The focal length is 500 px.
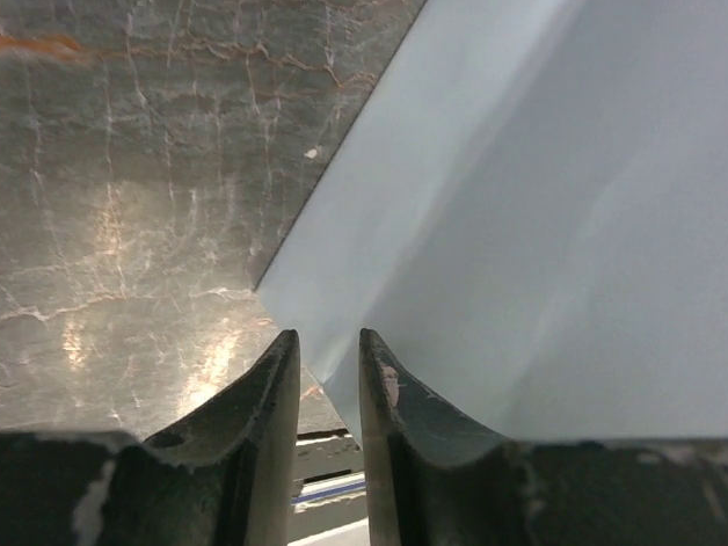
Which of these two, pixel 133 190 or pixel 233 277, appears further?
pixel 233 277

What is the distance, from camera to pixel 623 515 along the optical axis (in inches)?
1.22

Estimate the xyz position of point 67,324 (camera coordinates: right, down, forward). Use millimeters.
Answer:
(-103, 18, 167)

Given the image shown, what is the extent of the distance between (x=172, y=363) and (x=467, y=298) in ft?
0.427

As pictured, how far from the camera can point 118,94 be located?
0.444 ft

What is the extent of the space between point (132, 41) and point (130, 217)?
0.054m

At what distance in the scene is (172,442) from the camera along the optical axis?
70 millimetres

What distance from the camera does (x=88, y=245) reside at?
15.5 centimetres

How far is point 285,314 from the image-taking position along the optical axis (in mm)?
190

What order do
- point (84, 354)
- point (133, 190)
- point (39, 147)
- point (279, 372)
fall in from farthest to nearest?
1. point (84, 354)
2. point (133, 190)
3. point (39, 147)
4. point (279, 372)

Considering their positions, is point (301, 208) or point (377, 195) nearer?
point (377, 195)

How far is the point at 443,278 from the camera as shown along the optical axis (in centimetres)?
14.8

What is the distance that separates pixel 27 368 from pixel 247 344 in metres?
0.087

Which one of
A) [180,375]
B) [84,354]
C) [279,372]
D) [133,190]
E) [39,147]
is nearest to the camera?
[279,372]

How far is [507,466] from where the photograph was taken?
0.036 m

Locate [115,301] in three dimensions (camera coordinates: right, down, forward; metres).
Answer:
(-0.089, 0.010, 0.173)

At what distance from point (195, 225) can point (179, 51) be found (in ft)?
0.191

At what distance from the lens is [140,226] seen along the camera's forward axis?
0.531 feet

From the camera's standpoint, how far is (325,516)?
37.8cm

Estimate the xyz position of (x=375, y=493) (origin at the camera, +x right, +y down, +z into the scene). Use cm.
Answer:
(0.2, 4.4, 10.0)

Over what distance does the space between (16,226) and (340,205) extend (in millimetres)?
103

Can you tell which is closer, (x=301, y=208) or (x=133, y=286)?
(x=133, y=286)

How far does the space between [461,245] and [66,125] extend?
0.115 metres
